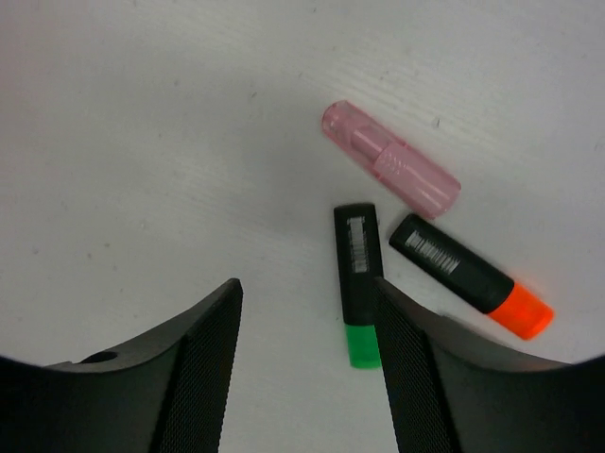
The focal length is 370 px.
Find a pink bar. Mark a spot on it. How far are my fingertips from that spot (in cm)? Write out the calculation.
Where the fingertips would meet: pixel (306, 277), depth ≈ 14.9 cm
Pink bar: pixel (414, 178), depth ≈ 20.0 cm
Ahead = object depth - fingertip depth = 20.0 - 14.9 = 5.1 cm
Right of the fingertips ≈ 5.8 cm
Down from the fingertips ≈ -4.7 cm
Total distance = √(ahead² + right² + down²) = √(5.1² + 5.8² + (-4.7)²) = 9.0 cm
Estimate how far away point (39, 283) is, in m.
0.248
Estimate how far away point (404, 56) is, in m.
0.194
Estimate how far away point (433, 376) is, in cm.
7.4
